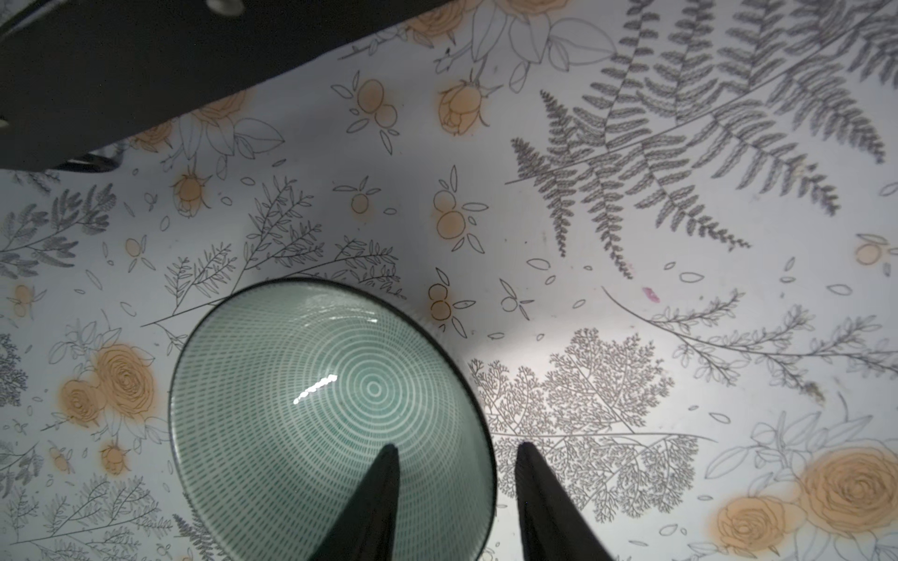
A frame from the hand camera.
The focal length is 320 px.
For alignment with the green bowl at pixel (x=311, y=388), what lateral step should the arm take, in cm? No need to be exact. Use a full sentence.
Seen from the wrist camera, the green bowl at pixel (x=311, y=388) is offset from the fingertips by 7cm to the left.
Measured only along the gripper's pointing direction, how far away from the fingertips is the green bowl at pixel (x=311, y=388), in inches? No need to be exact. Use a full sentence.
Projected onto the approach axis, the distance from the fingertips to the green bowl at pixel (x=311, y=388) comes to 2in.
